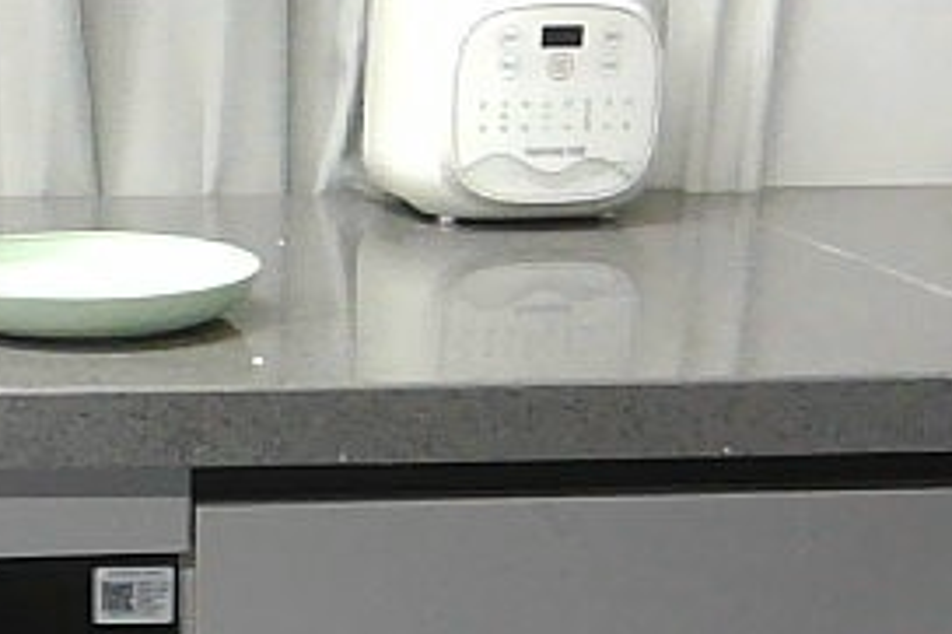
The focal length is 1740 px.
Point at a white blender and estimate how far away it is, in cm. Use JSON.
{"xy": [516, 26], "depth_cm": 120.0}
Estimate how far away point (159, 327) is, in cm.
89.8
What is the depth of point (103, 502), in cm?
85.0
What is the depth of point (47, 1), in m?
1.353
